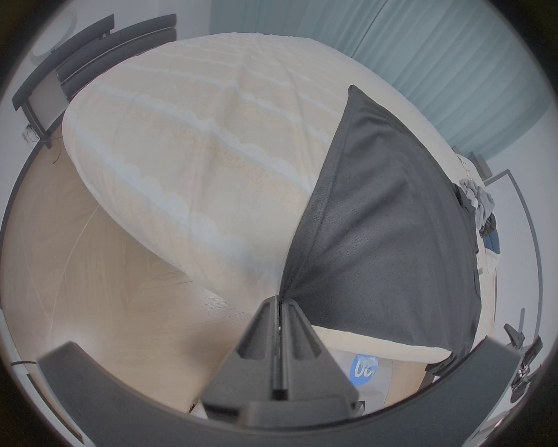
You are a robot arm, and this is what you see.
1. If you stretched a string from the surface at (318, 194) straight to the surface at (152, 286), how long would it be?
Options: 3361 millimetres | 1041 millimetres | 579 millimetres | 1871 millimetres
579 millimetres
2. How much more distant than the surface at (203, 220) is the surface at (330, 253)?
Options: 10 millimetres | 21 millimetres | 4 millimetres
21 millimetres
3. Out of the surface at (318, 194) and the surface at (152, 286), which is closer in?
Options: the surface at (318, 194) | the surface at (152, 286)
the surface at (318, 194)
